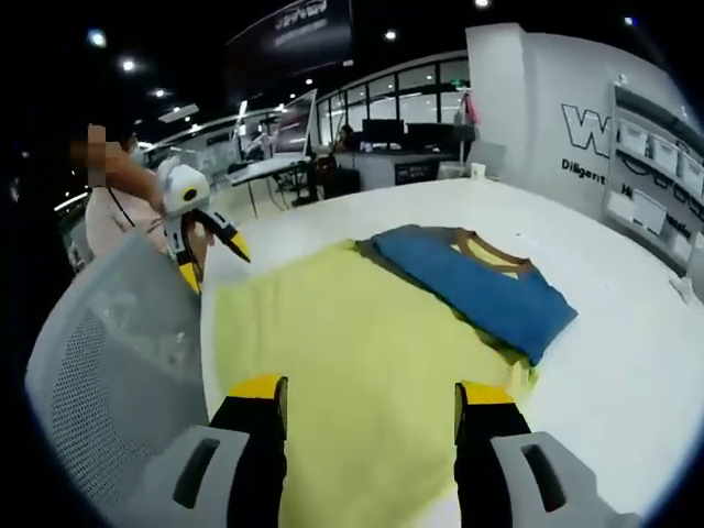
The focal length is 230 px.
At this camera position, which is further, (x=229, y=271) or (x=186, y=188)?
(x=229, y=271)

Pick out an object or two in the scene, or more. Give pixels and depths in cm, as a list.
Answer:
- yellow-green cloth (352, 330): 24.0 cm
- folded blue garment (484, 286): 27.8 cm

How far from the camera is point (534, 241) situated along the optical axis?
1.313 ft

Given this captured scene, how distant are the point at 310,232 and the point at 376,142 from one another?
2.618 m

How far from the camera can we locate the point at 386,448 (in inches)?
5.34

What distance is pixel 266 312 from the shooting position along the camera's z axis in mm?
267

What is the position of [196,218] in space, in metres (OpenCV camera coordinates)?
(-0.272, -0.092, 0.296)

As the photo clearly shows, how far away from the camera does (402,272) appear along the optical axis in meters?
0.326

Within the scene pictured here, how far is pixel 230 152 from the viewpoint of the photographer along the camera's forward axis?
4.488 metres

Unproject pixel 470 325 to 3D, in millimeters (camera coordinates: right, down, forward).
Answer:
(115, 54, 232)

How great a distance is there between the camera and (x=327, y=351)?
21.7cm

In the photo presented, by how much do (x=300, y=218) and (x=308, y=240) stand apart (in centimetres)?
14.6

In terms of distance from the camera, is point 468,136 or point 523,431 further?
point 468,136

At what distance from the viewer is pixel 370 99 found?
4101 mm

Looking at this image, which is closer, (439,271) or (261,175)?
(439,271)

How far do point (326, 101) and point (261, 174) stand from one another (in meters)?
6.338

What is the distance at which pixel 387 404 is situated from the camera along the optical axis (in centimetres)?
16.8

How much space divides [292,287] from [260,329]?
0.081 metres
